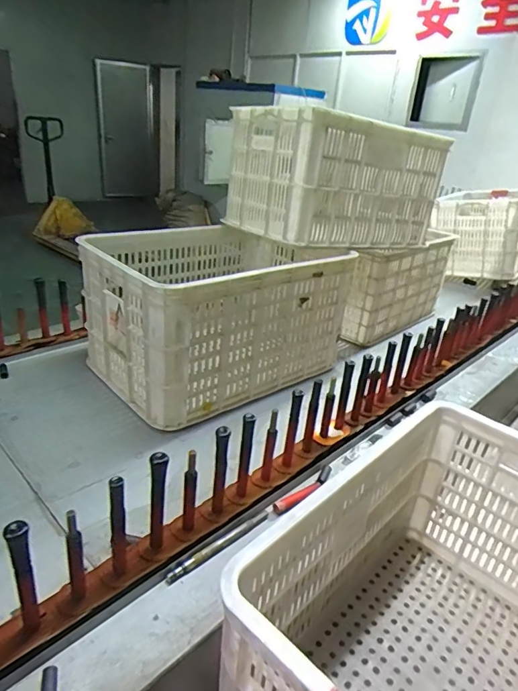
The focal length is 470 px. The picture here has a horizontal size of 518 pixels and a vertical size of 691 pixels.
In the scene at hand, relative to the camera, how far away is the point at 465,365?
124.5 cm

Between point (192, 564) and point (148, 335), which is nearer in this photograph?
point (192, 564)

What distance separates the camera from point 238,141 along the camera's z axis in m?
1.096

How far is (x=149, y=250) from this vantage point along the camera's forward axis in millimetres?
1082

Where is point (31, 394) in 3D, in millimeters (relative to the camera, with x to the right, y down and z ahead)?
(-479, 103, 990)

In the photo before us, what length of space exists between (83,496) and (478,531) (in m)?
0.671

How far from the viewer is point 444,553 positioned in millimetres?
878

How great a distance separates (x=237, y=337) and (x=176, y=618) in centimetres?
49.3

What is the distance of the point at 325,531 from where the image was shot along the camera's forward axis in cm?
61.0

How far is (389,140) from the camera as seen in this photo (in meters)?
1.023

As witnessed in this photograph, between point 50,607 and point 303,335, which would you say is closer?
point 50,607

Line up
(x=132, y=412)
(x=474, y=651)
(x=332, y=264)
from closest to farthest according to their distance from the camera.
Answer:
(x=474, y=651)
(x=132, y=412)
(x=332, y=264)

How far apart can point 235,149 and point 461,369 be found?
78.6 centimetres

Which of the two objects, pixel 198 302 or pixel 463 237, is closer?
pixel 198 302

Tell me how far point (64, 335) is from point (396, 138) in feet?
2.973

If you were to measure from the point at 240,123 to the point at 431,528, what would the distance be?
0.970 metres

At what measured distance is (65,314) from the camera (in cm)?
121.6

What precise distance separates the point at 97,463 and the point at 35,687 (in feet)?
1.129

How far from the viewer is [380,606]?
77.2 cm

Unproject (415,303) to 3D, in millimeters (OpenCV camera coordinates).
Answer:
(487, -130, 1459)

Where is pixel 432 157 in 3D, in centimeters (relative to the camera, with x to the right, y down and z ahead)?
(41.7, -45.1, 112.7)

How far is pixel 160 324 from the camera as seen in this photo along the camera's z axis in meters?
0.790

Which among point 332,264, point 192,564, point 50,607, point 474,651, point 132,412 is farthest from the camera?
point 332,264
